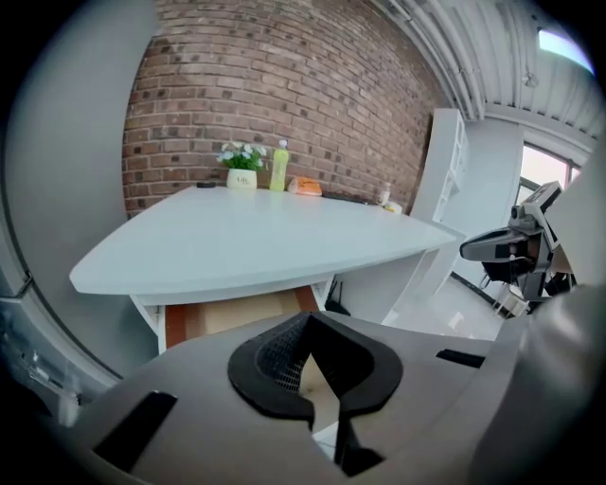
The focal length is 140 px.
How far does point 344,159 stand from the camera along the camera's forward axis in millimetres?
775

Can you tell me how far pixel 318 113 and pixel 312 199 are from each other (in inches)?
18.97

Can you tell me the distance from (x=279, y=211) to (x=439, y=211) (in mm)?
1592

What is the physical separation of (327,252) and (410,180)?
1.542 meters

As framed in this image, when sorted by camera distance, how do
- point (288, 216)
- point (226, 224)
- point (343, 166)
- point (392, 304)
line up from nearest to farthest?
1. point (226, 224)
2. point (288, 216)
3. point (392, 304)
4. point (343, 166)

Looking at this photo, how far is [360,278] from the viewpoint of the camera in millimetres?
840

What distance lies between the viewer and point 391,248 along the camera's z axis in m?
0.222

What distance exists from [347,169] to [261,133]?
53.7 cm

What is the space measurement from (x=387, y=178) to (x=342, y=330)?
1260 mm

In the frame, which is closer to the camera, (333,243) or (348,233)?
(333,243)

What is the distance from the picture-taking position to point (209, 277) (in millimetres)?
96

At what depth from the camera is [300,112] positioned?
54.9 cm

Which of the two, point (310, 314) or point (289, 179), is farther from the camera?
point (289, 179)

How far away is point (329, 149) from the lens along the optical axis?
70.7cm

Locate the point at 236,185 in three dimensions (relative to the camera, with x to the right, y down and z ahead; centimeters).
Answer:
(-28.1, -22.2, 50.5)

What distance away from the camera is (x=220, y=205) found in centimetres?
27.7

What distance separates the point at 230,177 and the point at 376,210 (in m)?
0.676

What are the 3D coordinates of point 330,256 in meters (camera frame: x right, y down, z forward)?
(0.026, 0.016, 0.161)

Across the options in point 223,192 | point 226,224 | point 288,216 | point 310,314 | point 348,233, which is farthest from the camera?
point 223,192

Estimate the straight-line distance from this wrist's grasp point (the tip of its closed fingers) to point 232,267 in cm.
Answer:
7.9

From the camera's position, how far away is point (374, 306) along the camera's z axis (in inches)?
29.25

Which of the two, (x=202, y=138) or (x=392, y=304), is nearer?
(x=202, y=138)

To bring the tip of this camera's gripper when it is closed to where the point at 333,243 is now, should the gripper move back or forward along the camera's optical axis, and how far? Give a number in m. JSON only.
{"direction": "forward", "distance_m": 0.085}

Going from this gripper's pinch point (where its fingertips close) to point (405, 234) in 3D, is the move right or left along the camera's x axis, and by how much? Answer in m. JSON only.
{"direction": "right", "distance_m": 0.255}

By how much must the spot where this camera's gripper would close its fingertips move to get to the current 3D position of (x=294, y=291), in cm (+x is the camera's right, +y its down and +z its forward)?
(-4.1, 7.2, 24.1)

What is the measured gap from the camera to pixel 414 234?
0.367 meters

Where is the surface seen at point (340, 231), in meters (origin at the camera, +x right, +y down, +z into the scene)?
(0.058, -0.018, 0.252)
